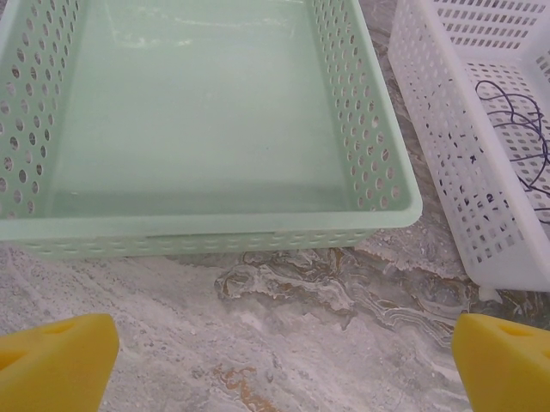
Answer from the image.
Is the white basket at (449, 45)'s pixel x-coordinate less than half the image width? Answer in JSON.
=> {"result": "no"}
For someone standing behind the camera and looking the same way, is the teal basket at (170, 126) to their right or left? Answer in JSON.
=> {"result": "left"}
